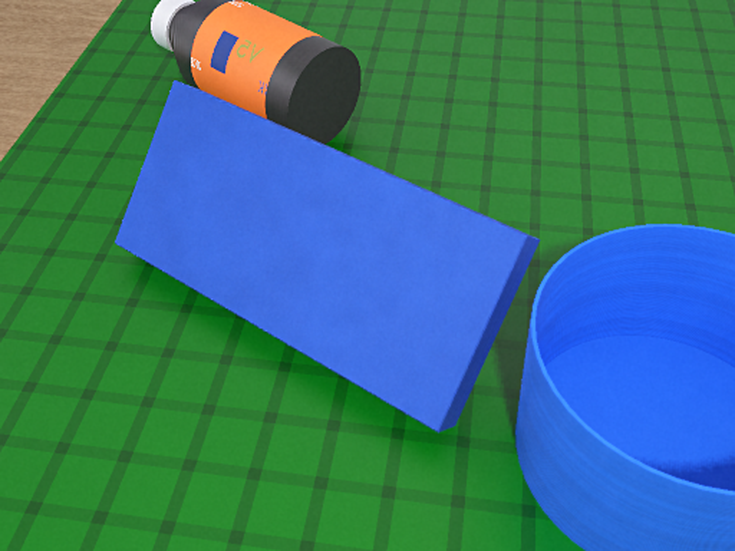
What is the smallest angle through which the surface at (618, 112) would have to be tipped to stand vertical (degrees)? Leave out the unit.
90
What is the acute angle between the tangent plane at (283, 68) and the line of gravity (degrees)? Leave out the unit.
52
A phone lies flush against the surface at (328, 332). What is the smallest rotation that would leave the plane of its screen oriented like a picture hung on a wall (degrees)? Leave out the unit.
42
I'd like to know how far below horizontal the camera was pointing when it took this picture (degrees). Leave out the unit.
46
